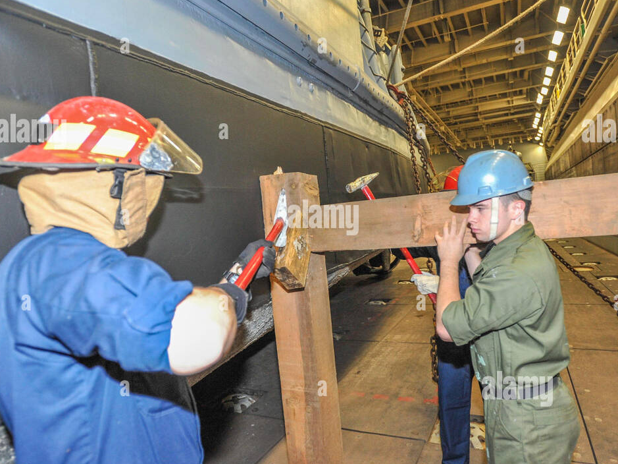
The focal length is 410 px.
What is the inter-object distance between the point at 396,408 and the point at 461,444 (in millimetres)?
1061

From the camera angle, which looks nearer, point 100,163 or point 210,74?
point 100,163

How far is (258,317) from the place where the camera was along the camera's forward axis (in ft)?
7.86

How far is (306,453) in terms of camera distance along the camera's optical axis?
1894 mm

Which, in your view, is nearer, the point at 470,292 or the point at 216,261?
the point at 470,292

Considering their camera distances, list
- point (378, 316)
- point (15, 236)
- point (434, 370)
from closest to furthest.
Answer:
point (15, 236)
point (434, 370)
point (378, 316)

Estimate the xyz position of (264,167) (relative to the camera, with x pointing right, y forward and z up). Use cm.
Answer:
(-28, 261, 41)

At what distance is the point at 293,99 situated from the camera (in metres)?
3.16

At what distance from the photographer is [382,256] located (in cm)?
807

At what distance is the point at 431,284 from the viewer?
2.05 meters

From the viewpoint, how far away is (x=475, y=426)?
10.1 feet

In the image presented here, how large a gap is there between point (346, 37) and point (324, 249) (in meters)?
3.55

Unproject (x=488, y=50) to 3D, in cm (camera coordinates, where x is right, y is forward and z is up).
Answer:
(574, 1300, 575)

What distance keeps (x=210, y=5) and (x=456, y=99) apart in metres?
16.8

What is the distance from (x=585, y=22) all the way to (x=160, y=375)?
35.7ft

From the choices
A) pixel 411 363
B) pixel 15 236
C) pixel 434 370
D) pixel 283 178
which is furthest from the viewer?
pixel 411 363

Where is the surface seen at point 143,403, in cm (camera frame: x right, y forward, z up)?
(-50, 124, -52)

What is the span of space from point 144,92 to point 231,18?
1024 millimetres

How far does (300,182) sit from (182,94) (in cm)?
75

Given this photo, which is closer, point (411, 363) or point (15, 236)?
point (15, 236)

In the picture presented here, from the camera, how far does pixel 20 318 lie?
1.03m

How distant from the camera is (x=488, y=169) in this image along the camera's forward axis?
5.26ft

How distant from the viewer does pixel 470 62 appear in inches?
524
